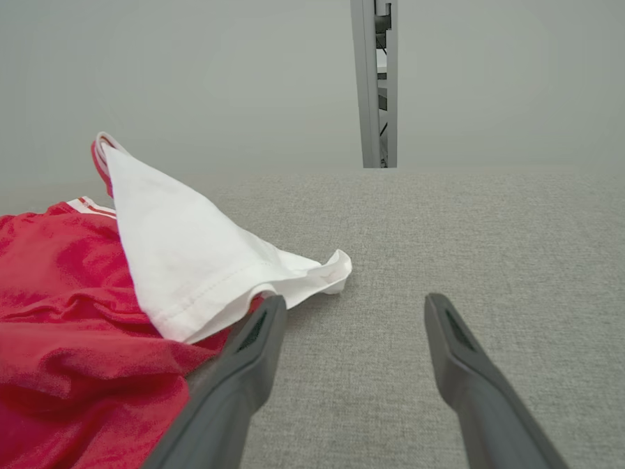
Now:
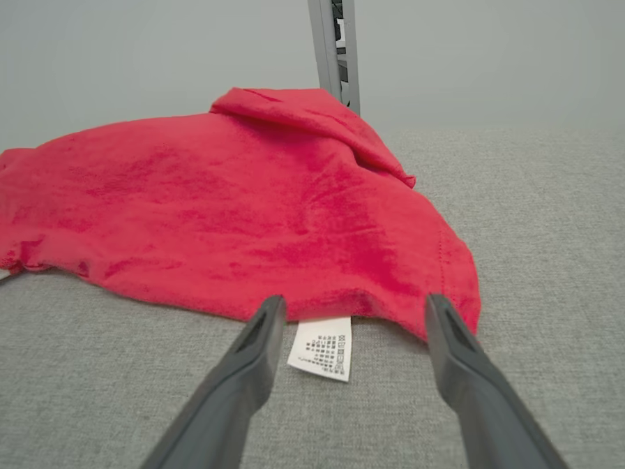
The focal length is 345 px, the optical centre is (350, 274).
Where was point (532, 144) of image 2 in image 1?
[581, 190]
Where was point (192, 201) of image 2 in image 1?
hidden
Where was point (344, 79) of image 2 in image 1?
[383, 107]
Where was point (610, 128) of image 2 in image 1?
out of view
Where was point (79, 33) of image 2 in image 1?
[134, 61]
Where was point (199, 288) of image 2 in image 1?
hidden
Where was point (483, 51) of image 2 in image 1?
[523, 87]
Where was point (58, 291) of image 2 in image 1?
hidden
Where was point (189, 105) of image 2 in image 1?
[232, 130]
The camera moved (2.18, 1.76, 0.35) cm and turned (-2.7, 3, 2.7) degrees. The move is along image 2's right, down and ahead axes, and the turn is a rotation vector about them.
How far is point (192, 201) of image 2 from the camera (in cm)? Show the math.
Match in image 1: hidden, so can't triangulate
Estimated depth ~ 21.5 cm
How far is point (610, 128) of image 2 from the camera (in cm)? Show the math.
Match in image 1: out of view, so can't triangulate
Estimated depth ~ 32.9 cm
